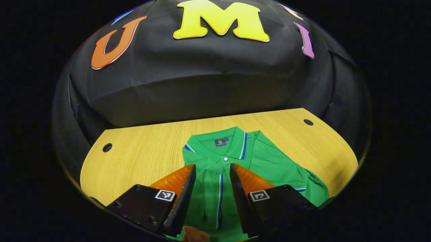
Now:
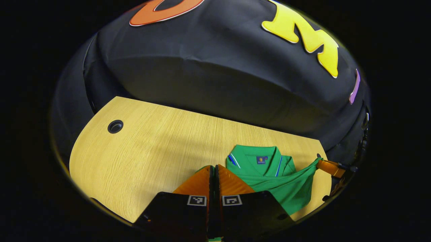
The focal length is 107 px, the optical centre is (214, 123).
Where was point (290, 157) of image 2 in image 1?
[258, 131]
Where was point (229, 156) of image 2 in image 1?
[185, 145]
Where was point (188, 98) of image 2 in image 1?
[151, 114]
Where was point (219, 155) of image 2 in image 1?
[178, 147]
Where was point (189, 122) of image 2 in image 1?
[155, 131]
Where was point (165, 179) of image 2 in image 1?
[138, 172]
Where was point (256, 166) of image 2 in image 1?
[215, 148]
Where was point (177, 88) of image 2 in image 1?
[141, 109]
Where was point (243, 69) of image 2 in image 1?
[173, 76]
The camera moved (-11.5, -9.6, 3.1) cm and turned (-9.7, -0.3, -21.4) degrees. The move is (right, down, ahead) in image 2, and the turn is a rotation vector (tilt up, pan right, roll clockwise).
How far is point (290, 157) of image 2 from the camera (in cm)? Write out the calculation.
Match in image 1: (258, 131)
Lens distortion: too large to triangulate
Depth by eye: about 26.4 cm
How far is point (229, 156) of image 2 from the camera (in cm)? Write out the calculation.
Match in image 1: (185, 145)
Lens distortion: too large to triangulate
Depth by eye: about 23.7 cm
